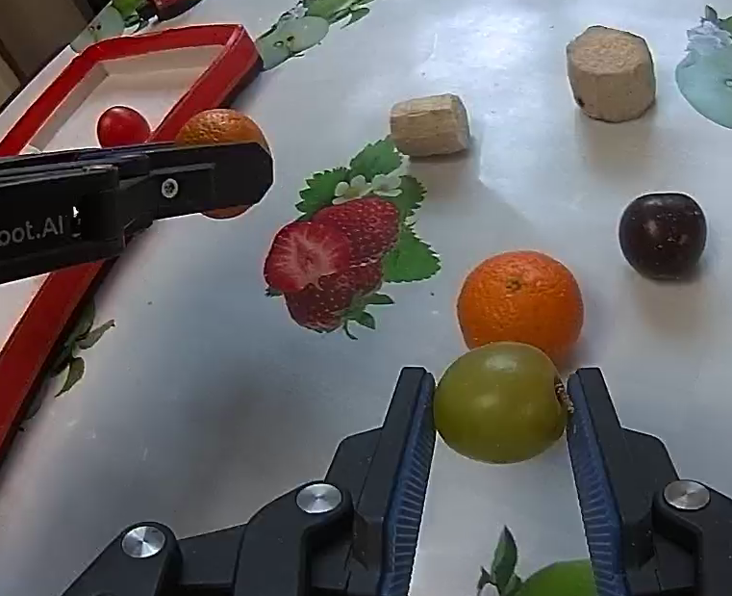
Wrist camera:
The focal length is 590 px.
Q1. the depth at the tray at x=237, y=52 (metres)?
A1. 0.309

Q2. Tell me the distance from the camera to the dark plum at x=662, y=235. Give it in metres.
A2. 0.156

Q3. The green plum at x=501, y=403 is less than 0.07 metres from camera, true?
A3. no

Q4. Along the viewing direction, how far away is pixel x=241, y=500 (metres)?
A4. 0.186

